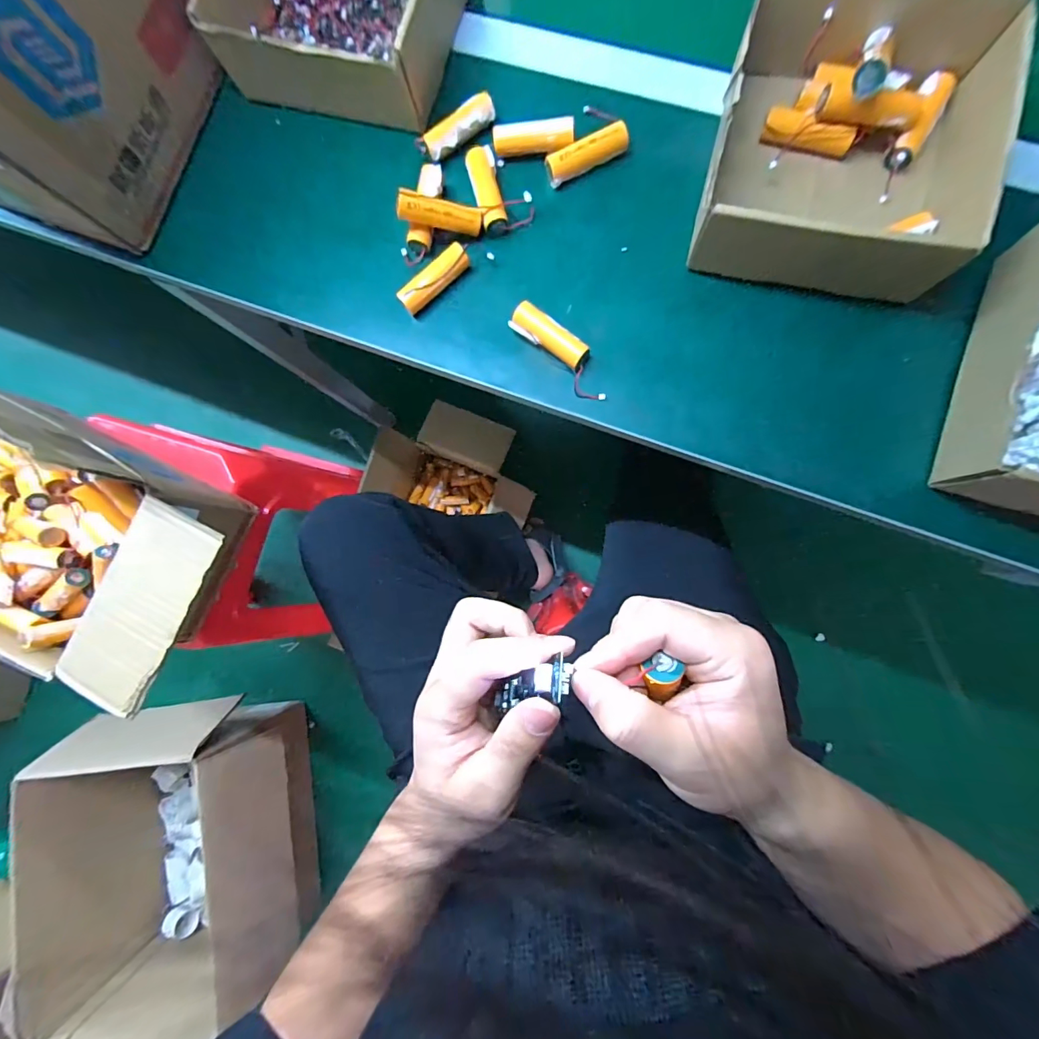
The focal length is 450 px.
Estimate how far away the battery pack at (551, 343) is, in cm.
39.0
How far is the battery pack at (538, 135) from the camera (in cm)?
40.2
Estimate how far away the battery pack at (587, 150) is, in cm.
39.7
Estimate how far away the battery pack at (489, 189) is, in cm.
40.5
